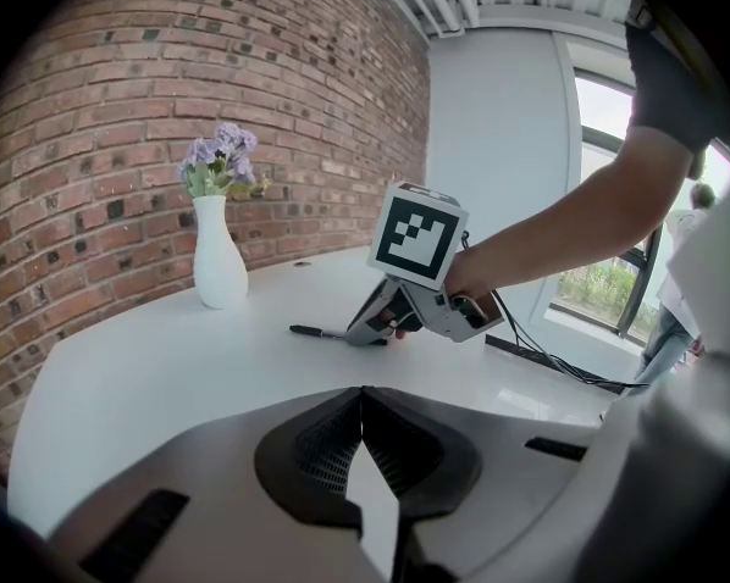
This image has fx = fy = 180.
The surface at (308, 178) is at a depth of 60.2 centimetres.
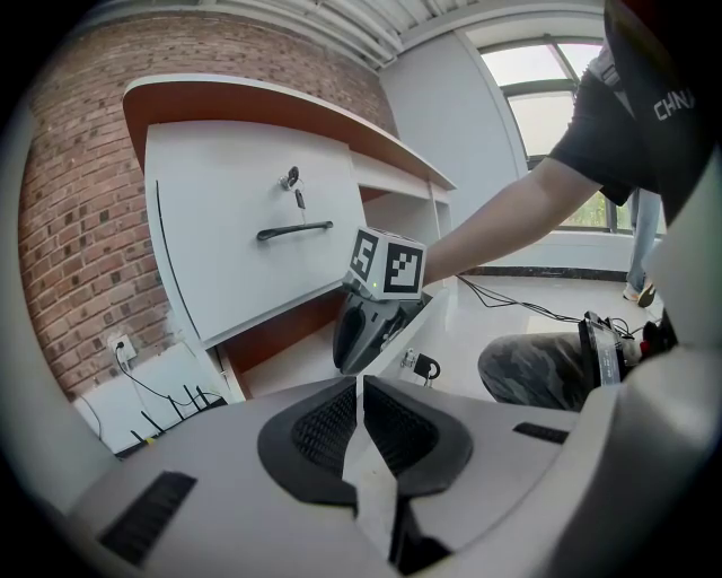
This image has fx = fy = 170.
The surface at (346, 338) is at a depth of 24.5 centimetres.
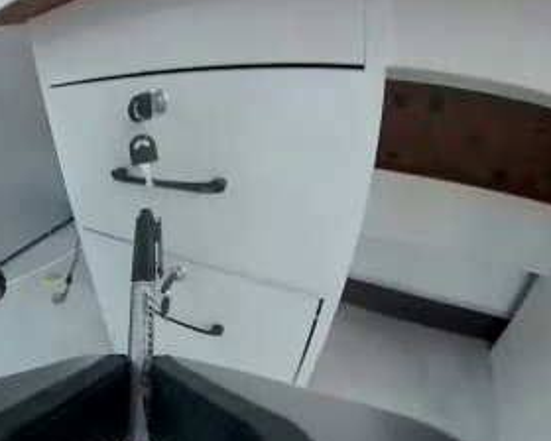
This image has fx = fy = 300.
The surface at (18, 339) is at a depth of 59.7 centimetres.
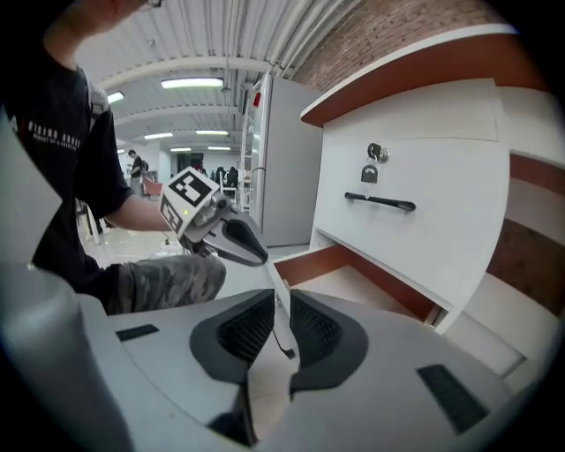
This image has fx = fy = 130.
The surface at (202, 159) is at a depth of 469.9 centimetres.
